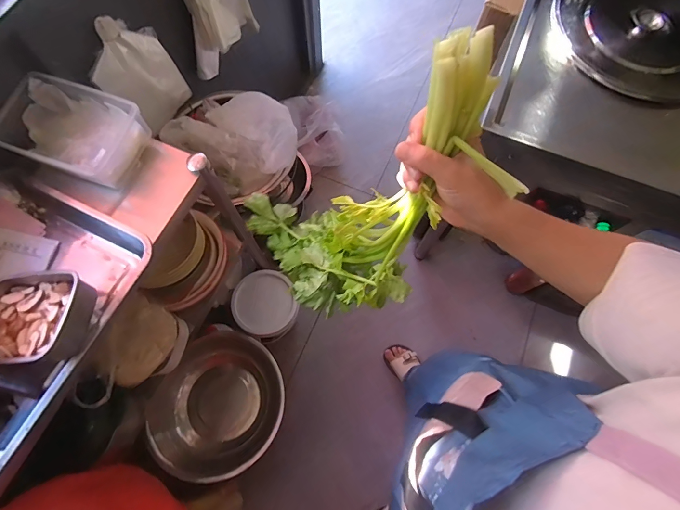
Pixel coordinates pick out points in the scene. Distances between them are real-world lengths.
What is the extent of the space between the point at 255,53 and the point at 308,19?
27.1cm

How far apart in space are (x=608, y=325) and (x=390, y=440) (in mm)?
1133

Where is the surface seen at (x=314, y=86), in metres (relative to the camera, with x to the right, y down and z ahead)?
(-0.120, -0.786, 1.687)

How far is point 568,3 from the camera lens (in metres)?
0.84

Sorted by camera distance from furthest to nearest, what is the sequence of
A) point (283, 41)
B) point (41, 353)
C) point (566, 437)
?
point (283, 41), point (41, 353), point (566, 437)

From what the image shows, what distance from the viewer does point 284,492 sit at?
114.2 centimetres

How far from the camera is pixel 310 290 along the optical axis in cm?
50.4

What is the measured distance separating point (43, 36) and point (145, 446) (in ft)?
3.05

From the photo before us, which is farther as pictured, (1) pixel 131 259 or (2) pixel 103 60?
(2) pixel 103 60

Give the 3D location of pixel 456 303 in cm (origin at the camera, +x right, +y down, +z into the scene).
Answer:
(42.3, 17.7, 131.2)

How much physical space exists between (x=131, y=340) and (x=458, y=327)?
1028mm

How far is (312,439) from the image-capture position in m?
1.24

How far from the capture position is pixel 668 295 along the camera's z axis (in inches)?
10.03

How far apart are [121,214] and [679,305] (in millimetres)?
813

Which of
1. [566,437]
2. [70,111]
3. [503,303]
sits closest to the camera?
[566,437]

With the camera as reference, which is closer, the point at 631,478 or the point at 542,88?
the point at 631,478

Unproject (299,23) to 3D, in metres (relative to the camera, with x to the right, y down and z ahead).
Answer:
(-0.160, -0.909, 1.424)

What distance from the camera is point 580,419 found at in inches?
10.22

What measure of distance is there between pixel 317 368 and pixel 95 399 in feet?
2.40

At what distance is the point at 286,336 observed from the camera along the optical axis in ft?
4.29

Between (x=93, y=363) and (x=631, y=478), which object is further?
(x=93, y=363)

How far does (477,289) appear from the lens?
4.212 feet

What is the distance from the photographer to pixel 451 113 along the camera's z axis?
281 mm
